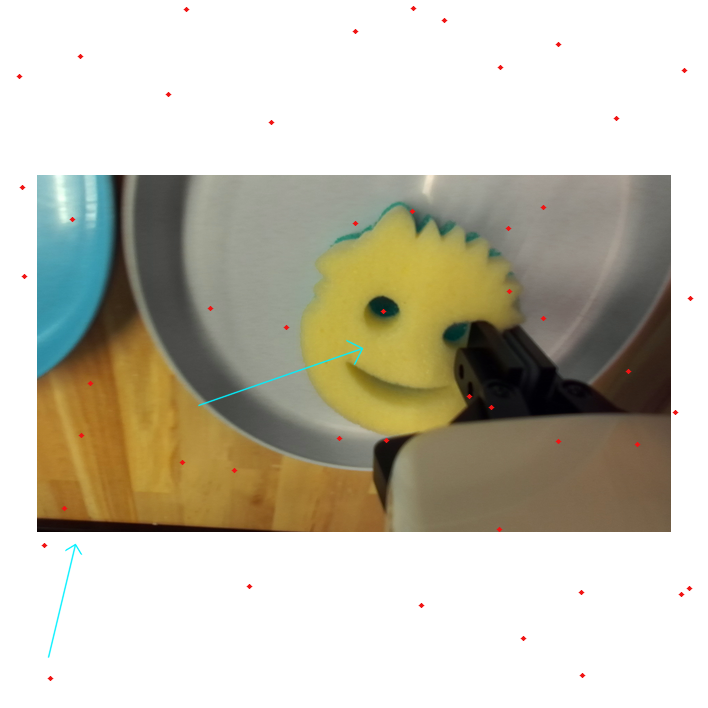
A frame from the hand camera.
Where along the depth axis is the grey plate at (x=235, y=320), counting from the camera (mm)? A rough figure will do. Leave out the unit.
189

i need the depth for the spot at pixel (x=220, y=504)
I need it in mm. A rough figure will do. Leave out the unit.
275

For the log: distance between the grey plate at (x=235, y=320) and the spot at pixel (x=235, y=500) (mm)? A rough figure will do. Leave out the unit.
160

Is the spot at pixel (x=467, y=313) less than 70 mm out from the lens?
nope

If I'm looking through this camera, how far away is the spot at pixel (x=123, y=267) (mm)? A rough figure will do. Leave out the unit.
173

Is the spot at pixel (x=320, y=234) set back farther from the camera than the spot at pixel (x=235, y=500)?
nope

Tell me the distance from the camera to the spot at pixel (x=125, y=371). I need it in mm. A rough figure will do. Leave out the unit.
206

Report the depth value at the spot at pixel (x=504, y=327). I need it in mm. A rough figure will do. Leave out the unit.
144

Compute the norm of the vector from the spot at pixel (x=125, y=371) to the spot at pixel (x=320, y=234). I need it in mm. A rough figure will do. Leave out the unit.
141

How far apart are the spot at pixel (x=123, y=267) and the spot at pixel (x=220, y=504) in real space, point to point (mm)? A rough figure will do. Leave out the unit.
191

